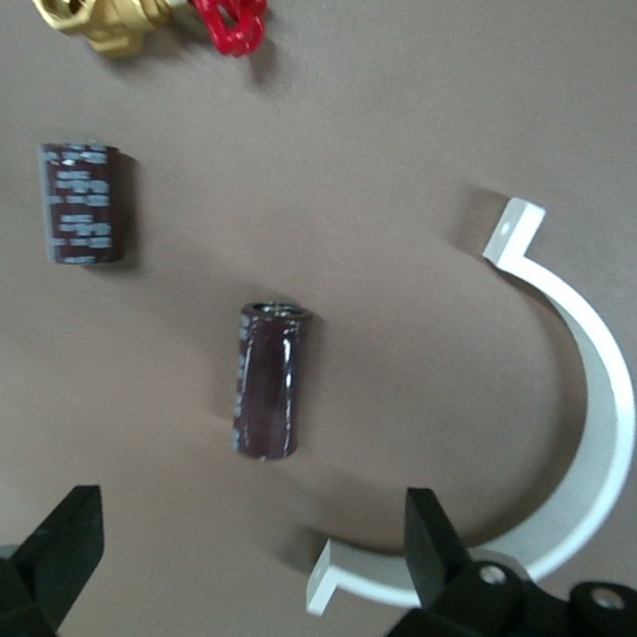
Q1. To drag the white curved bracket at 589,436 toward the centre of the photo, which way should it be pulled, right or left?
1. right 2. left
A1. 2

Q2. If the robot turned its wrist camera as little as possible so that the white curved bracket at 589,436 just slipped out of view, would it turn left or right?
1. left 2. right
A2. 1

Q3. Trimming the image upward from its lower edge, which of the white curved bracket at 589,436 or the red handle at 237,28 is the last to be trimmed off?
1. the white curved bracket 2. the red handle
A3. 2

